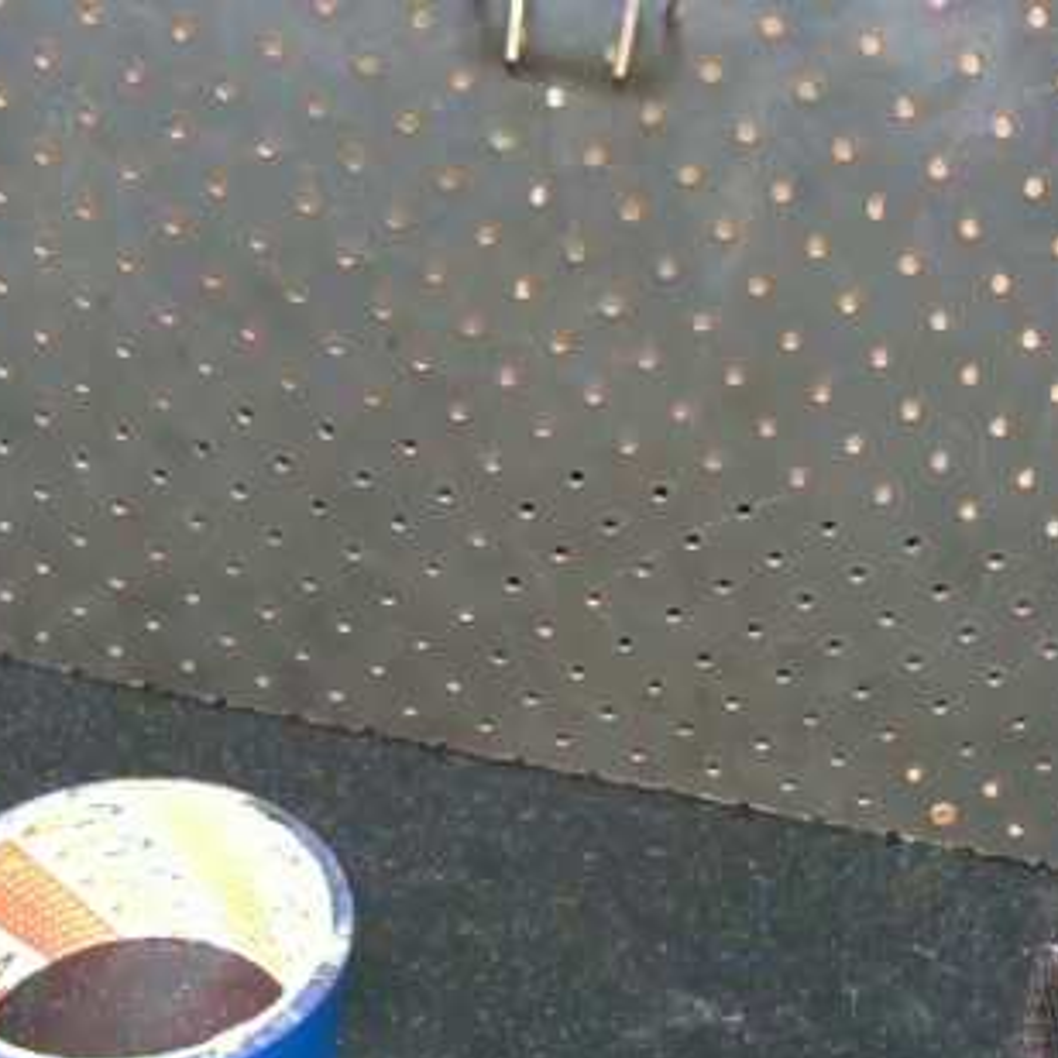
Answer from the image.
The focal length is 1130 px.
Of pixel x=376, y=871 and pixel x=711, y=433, pixel x=711, y=433 is higher.
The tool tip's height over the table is 158 millimeters.
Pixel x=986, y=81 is 226 millimeters above the table.
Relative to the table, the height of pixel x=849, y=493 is 114 millimeters.
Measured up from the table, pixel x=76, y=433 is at 86 millimeters.
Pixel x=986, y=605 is 88 millimeters above the table.
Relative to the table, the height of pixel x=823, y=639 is 67 millimeters.
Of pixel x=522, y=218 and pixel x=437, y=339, pixel x=437, y=339 is lower.
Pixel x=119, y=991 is 0 millimeters above the table.
